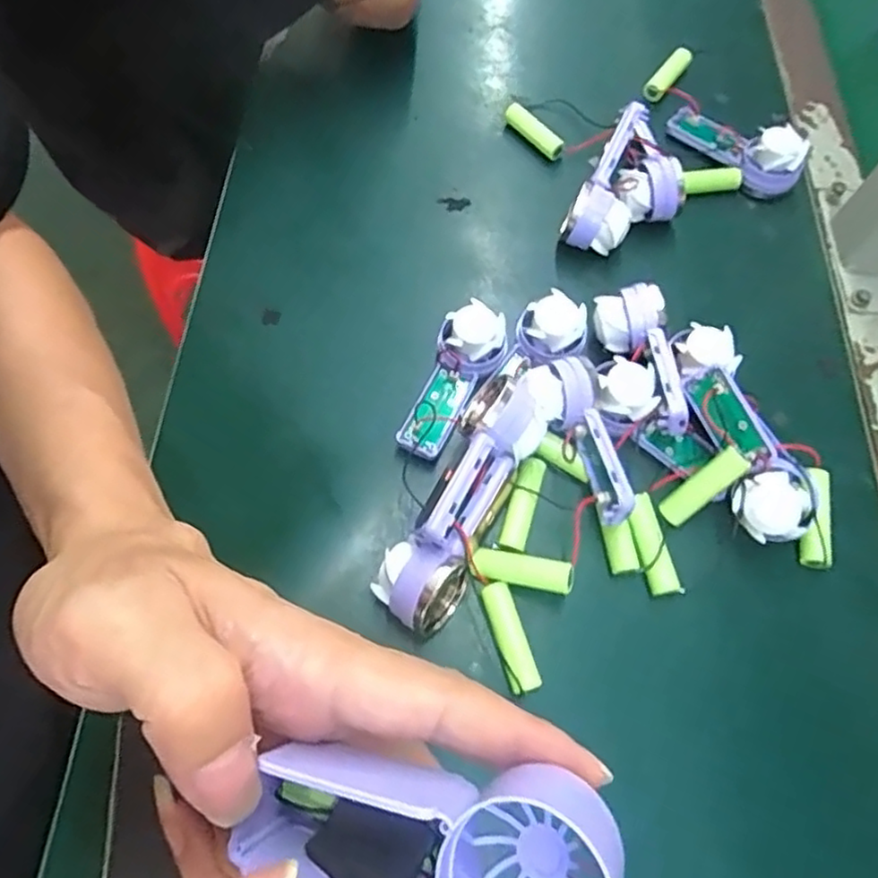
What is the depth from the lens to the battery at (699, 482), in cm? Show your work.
Opposite edges: (664, 520), (743, 455)
Actual size across the view: about 5.2 cm
Size in pixels = sqrt((743 - 664)^2 + (520 - 455)^2) = 102 px
Focal length: about 660 px
Distance from the camera = focal length * actual size / size in pixels = 660 * 5.2 / 102 = 33.6 cm
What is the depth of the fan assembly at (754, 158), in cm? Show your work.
Opposite edges: (683, 106), (794, 187)
Actual size across the view: about 9.5 cm
Size in pixels = sqrt((794 - 683)^2 + (187 - 106)^2) = 137 px
Distance from the camera = focal length * actual size / size in pixels = 660 * 9.5 / 137 = 45.8 cm
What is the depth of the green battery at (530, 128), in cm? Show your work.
Opposite edges: (505, 108), (560, 154)
Actual size across the view: about 5.1 cm
Size in pixels = sqrt((560 - 505)^2 + (154 - 108)^2) = 72 px
Distance from the camera = focal length * actual size / size in pixels = 660 * 5.1 / 72 = 46.7 cm
